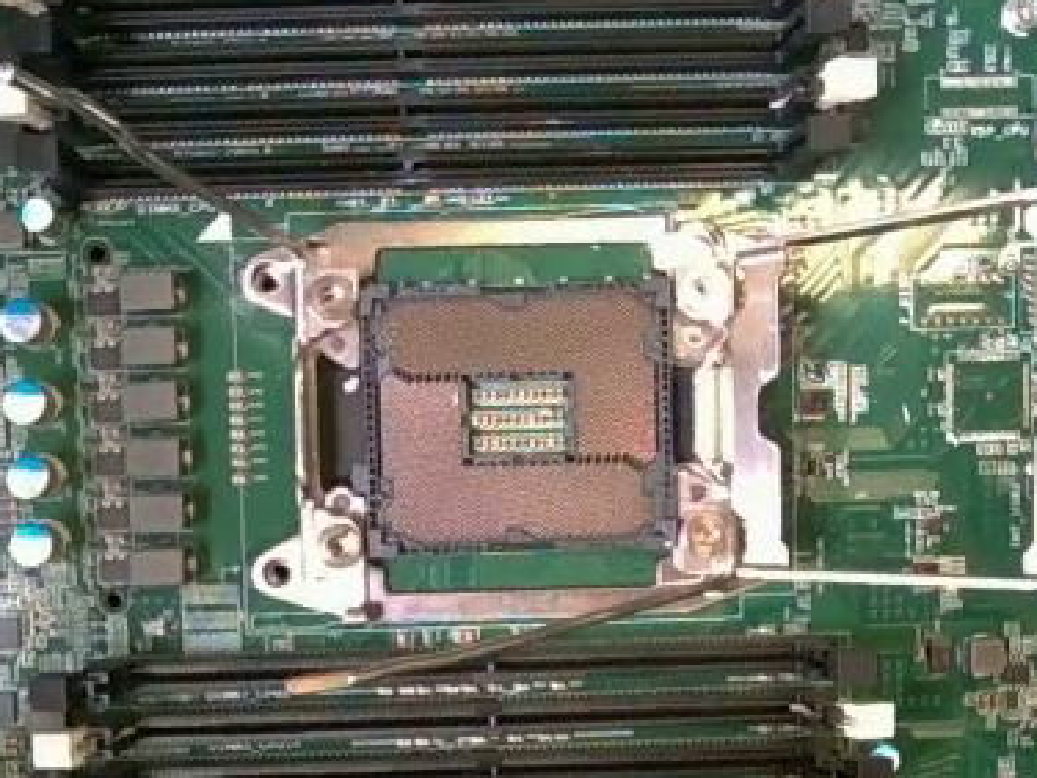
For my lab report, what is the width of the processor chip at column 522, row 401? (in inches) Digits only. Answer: 2
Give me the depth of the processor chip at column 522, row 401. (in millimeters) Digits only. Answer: 208
